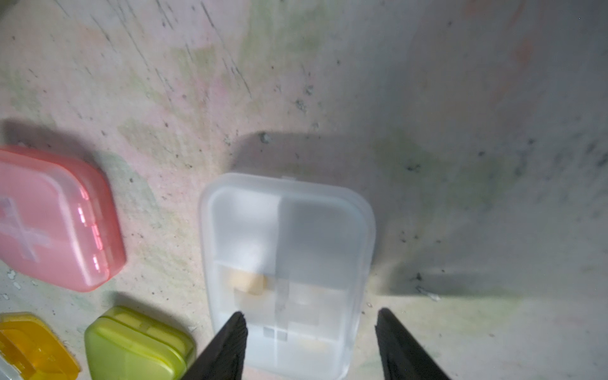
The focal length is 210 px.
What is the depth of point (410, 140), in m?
0.08
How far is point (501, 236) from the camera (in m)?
0.09
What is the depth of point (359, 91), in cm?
7.8
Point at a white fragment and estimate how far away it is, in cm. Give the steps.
Position in the image: (433, 296)
Opposite edges: (415, 287), (439, 299)
Apparent size = √((439 − 415)² + (299 − 287)²) = 27 px
Physical size ≈ 1.2 cm
Distance = focal length × physical size / apparent size = 210 × 1.2 / 27 = 9.3 cm
